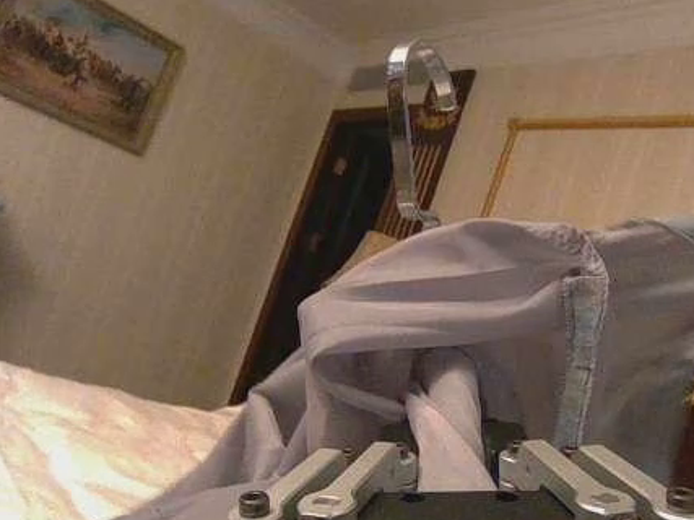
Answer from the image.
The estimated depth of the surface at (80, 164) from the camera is three hundred thirty-three centimetres.
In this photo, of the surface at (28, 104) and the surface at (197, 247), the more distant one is the surface at (197, 247).
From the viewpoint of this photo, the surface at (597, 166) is two hundred forty centimetres away.
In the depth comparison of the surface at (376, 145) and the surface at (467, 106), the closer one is the surface at (467, 106).
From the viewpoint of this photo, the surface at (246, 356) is three hundred ninety-one centimetres away.
